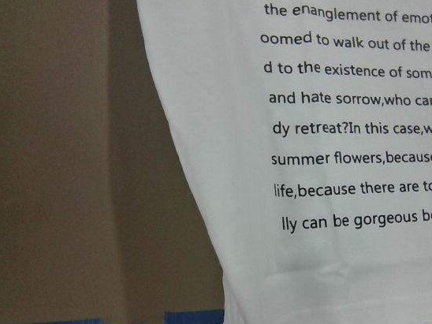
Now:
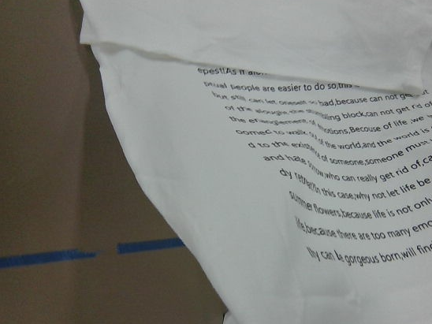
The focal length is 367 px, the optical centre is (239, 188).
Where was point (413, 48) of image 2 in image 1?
out of view
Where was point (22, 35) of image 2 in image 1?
out of view
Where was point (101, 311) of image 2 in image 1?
out of view
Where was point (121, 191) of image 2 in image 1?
[175, 225]
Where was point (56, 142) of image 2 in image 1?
[78, 144]
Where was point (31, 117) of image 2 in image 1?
[45, 104]
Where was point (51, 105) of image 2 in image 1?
[76, 87]
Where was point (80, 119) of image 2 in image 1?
[118, 110]
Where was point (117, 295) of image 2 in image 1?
out of view
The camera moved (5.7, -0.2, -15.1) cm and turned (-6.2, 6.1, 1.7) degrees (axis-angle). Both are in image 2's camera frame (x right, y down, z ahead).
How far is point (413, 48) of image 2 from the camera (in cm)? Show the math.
Match in image 1: out of view, so can't triangulate
Depth by eye ≈ 49.8 cm
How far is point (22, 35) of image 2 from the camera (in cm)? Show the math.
Match in image 1: out of view, so can't triangulate
Depth by eye ≈ 35.8 cm
